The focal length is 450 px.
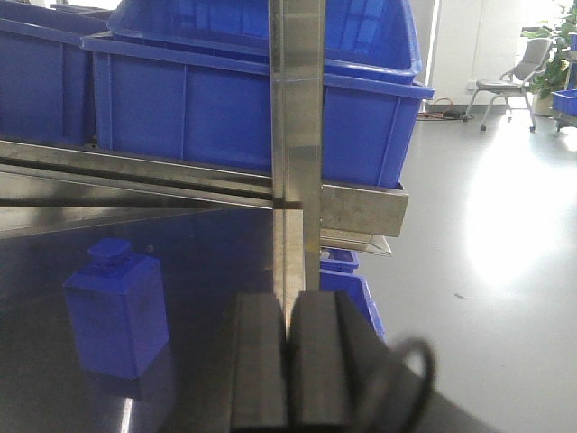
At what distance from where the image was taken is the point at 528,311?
1.555 meters

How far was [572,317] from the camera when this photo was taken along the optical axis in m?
1.528

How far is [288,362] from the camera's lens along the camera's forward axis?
91 millimetres

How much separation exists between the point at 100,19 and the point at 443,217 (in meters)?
1.879

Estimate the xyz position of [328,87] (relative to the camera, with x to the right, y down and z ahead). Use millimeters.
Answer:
(56, -151, 589)

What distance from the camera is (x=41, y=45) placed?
63.2 centimetres

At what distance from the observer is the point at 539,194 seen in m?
2.568

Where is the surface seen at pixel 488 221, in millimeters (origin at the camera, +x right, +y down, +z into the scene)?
(1008, 103, 2233)

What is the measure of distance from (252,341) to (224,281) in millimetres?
323

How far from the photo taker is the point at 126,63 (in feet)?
1.929

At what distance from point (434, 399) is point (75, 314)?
0.889ft

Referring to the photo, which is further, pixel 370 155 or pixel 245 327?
pixel 370 155

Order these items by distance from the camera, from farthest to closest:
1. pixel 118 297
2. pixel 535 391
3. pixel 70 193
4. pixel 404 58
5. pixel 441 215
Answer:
1. pixel 441 215
2. pixel 535 391
3. pixel 404 58
4. pixel 70 193
5. pixel 118 297

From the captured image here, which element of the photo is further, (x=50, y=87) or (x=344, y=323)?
(x=50, y=87)

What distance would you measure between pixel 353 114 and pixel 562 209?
7.349ft

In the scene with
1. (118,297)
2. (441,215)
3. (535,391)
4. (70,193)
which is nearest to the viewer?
(118,297)

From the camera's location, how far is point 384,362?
8.6cm

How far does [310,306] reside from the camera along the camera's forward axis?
107mm

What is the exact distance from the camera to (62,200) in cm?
59.3

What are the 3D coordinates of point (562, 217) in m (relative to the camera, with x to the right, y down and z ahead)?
(1.402, 0.087, 2.275)

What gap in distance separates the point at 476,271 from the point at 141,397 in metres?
1.758

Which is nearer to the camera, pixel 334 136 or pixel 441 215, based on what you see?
pixel 334 136

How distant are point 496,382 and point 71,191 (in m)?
1.212
